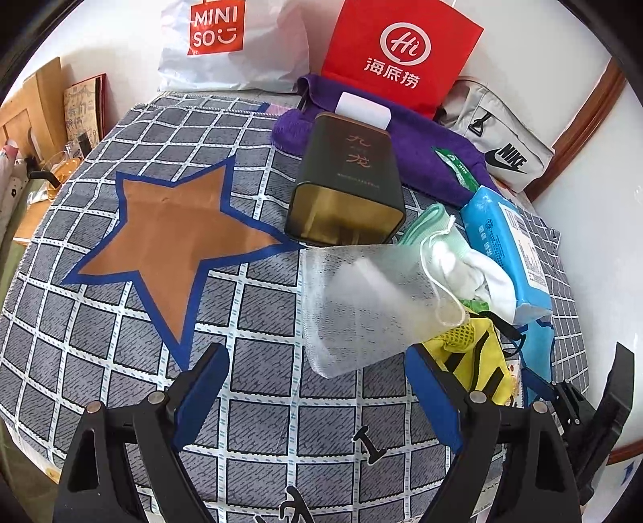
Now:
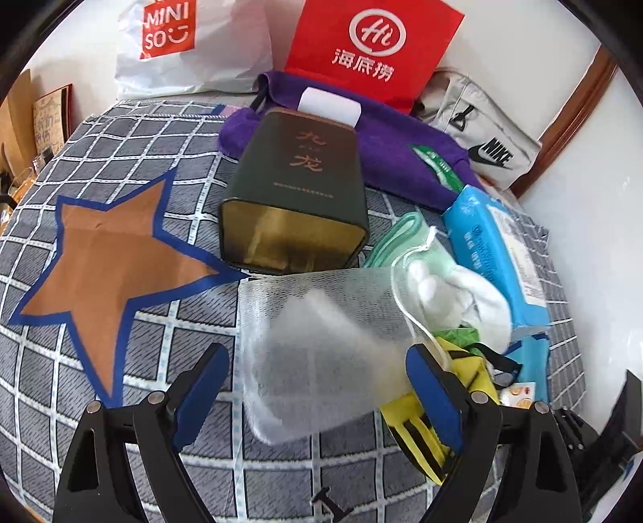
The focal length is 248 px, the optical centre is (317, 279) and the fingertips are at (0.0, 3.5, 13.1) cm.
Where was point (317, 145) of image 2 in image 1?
[364, 146]
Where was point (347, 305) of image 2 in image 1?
[387, 271]
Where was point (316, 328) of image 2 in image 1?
[364, 288]
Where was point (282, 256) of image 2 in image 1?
[333, 233]
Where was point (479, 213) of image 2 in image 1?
[491, 209]
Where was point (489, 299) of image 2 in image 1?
[497, 278]
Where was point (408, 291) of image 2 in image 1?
[433, 264]
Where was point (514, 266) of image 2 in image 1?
[520, 255]
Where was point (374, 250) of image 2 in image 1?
[405, 234]
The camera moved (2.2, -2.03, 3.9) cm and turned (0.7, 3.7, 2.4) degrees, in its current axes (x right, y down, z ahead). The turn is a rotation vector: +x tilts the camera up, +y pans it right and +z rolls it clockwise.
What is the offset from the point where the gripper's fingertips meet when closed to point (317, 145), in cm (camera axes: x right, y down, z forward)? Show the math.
In image 1: (364, 146)
Lens distortion: too large to triangulate
Depth by eye ≈ 14.6 cm
Right of the camera ≈ 0.0 cm
Down from the camera ≈ -8.9 cm
From the fingertips = (right, down, depth) - fingertips = (0.0, -8.9, 14.6) - (0.0, 3.5, 13.1) = (0.0, -12.4, 1.5) cm
Would the fingertips close on that exact spot? no
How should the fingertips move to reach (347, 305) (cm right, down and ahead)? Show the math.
In image 1: (387, 271)
Lens distortion: small
Without the rotation = (387, 271) rotated by (-0.7, -3.7, -2.4) degrees = (370, 272)
Parallax in y = 272 - 305 = -33 px
Pixels from centre = 272 - 279 = -7 px
Depth = (focal length * move down - pixels from centre * move ahead) / parallax = (248 * (-2.03) - (-7) * 3.9) / (-33) = (-503.44 - (-27.3)) / (-33) = -476.14 / (-33) = 14.4 cm
Right of the camera = (x - centre x) * depth / focal length = (347 - 317) * 14.4 / 248 = 1.7 cm
Down from the camera = (y - centre y) * depth / focal length = (305 - 279) * 14.4 / 248 = 1.5 cm
From the fingertips = (right, down, depth) - fingertips = (1.7, 1.5, 14.4) - (0.0, 3.5, 13.1) = (1.7, -2.0, 1.3) cm
Would the fingertips close on that exact spot? no
